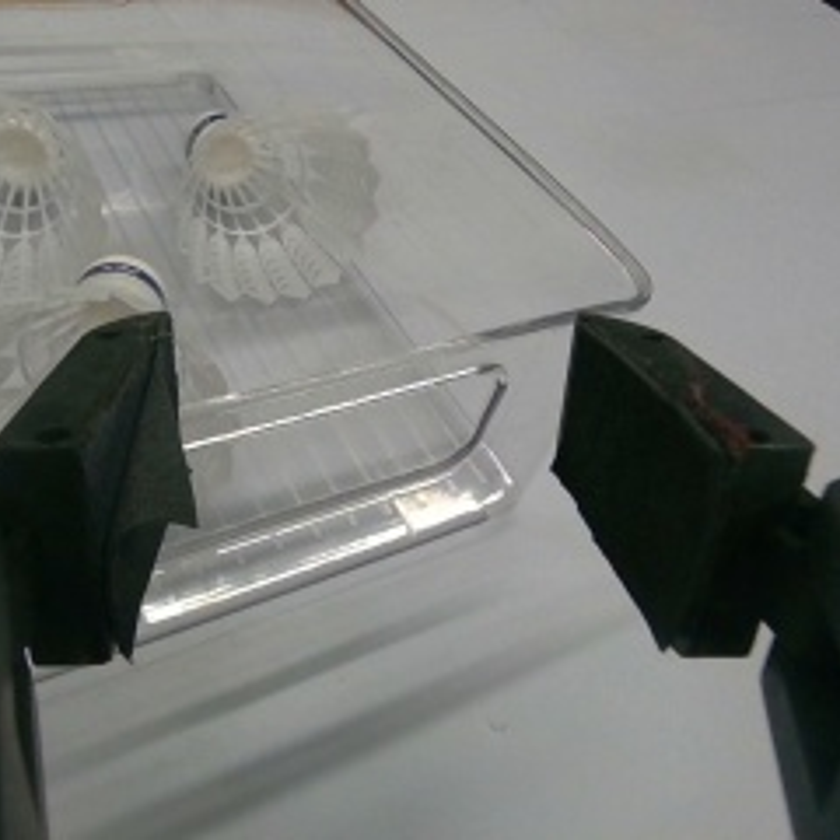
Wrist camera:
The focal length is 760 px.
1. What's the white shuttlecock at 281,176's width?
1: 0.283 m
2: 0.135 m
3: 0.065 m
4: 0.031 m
3: 0.065 m
